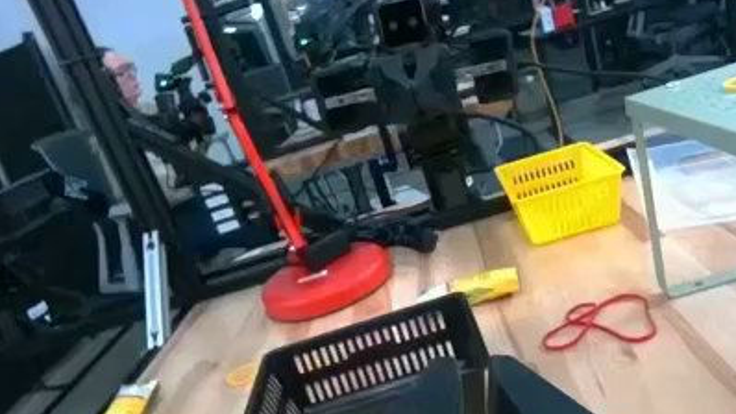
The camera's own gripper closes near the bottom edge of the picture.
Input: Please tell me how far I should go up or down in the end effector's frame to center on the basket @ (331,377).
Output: down 164 mm
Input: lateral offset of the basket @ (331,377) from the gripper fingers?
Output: left 81 mm
